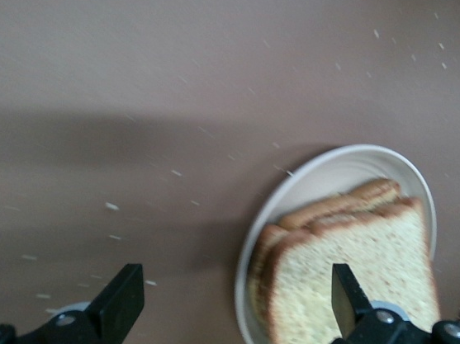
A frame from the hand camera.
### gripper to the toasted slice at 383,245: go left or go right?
Right

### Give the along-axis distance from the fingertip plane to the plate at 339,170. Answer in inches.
3.9 inches

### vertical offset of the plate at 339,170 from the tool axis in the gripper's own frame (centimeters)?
Up 3.7 centimeters

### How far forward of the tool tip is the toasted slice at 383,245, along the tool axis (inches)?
3.2 inches

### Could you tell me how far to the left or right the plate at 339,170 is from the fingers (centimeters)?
Right 7.6 centimeters

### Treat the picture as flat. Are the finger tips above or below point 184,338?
Above

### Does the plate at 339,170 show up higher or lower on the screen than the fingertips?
Higher

